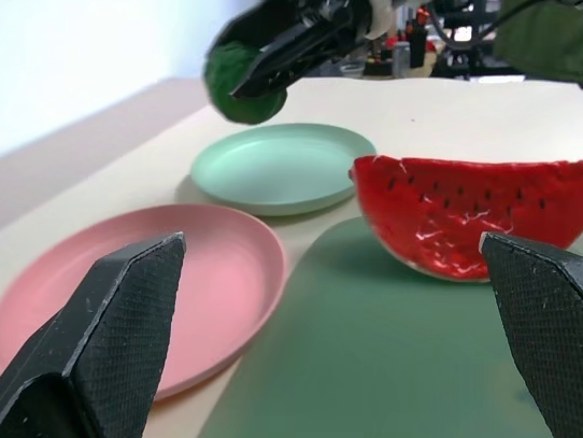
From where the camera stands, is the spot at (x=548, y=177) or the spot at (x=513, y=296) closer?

the spot at (x=513, y=296)

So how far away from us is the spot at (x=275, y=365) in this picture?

approximately 0.244 meters

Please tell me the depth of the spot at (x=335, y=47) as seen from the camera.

approximately 0.277 meters

